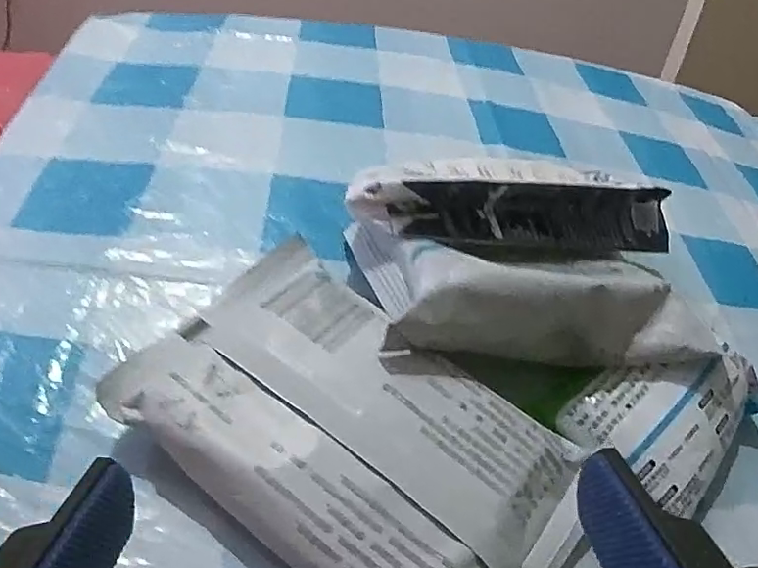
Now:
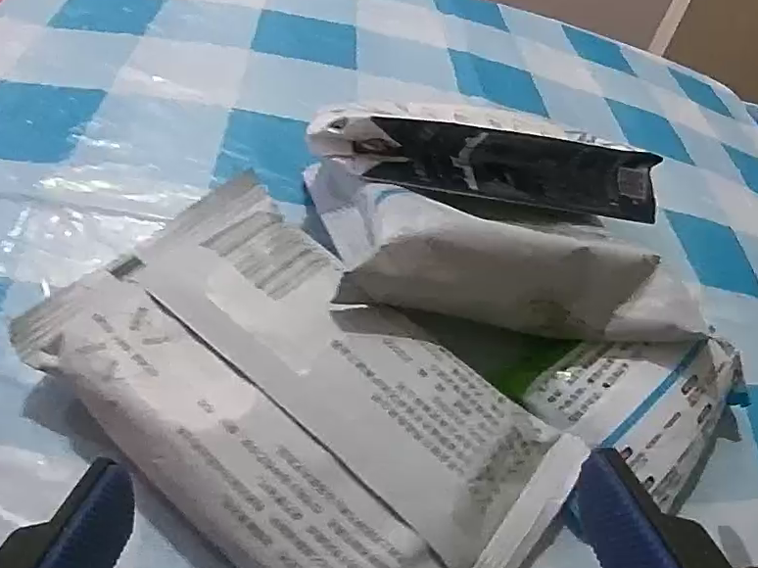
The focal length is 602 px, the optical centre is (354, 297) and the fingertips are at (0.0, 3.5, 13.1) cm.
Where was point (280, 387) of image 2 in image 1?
[340, 427]
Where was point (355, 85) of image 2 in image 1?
[383, 144]
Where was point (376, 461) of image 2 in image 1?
[427, 486]
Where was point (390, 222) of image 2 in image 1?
[426, 276]
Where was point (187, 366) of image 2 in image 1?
[258, 413]
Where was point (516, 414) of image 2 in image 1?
[548, 438]
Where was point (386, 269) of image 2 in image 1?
[425, 319]
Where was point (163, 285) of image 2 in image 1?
[229, 344]
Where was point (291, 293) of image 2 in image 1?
[343, 344]
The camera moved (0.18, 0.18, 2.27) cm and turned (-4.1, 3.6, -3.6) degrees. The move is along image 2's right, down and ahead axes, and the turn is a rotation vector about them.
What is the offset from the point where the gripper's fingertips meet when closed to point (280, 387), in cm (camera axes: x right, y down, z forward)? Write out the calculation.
Match in image 1: (340, 427)
Lens distortion: small
Without the rotation = (340, 427) rotated by (4.1, -3.6, 3.6) degrees = (296, 381)
Parallax in x = 296 - 280 = 16 px
Pixels from centre = 296 - 354 = -58 px
Depth = (focal length * move right - pixels from centre * move ahead) / parallax = (602 * 0.18 - (-58) * 2.27) / 16 = (108.36 - (-131.66)) / 16 = 240.02 / 16 = 15.0 cm
Right of the camera = (x - centre x) * depth / focal length = (280 - 354) * 15.0 / 602 = -1.8 cm
Down from the camera = (y - centre y) * depth / focal length = (387 - 297) * 15.0 / 602 = 2.2 cm
Offset = (right, down, depth) - fingertips = (-1.8, 2.2, 15.0) - (0.0, 3.5, 13.1) = (-1.8, -1.3, 1.9) cm
If I closed now, would that point be between the fingertips? no
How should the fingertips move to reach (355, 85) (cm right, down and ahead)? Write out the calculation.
Match in image 1: (383, 144)
Lens distortion: too large to triangulate
Depth ≈ 28.9 cm
Right of the camera ≈ 0.0 cm
Down from the camera ≈ -10.6 cm
Offset = (right, down, depth) - fingertips = (0.0, -10.6, 28.9) - (0.0, 3.5, 13.1) = (0.0, -14.1, 15.8) cm
If I closed now, would that point be between the fingertips? no
